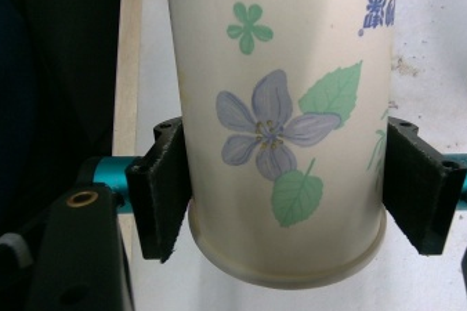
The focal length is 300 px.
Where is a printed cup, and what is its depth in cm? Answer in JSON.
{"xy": [283, 50], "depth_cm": 6.7}
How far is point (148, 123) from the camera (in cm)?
17.7
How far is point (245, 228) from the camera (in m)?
0.083
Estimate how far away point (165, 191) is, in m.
0.083
